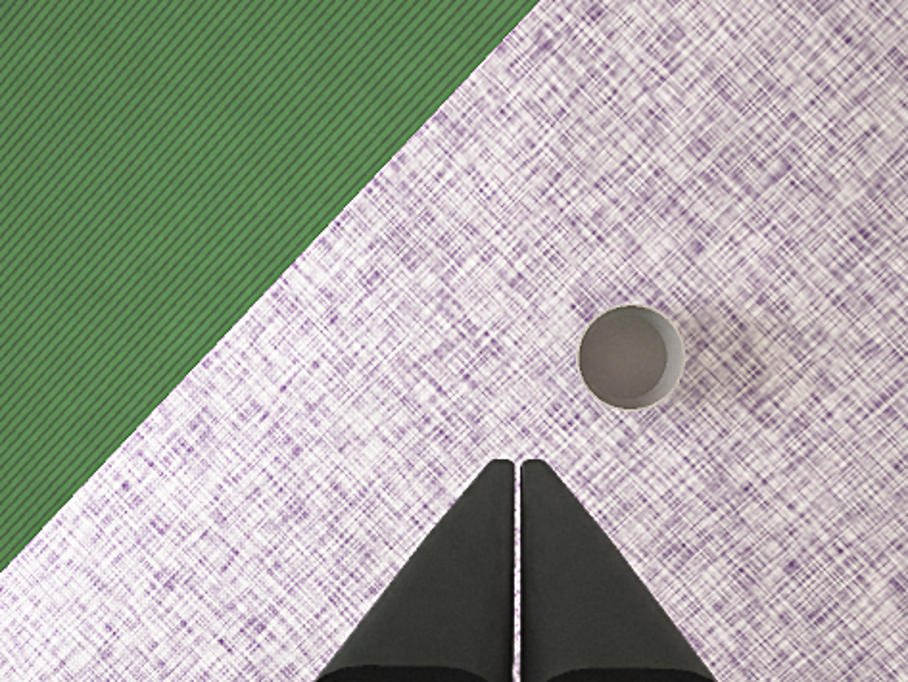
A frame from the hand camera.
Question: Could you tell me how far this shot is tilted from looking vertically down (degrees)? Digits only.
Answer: 10

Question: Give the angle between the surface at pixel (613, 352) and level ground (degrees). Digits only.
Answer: 0

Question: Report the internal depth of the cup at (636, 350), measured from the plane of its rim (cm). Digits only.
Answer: 4.0

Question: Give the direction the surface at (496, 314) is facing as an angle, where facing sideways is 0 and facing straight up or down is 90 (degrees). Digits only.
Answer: 90

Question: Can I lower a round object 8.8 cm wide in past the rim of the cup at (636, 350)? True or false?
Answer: False.

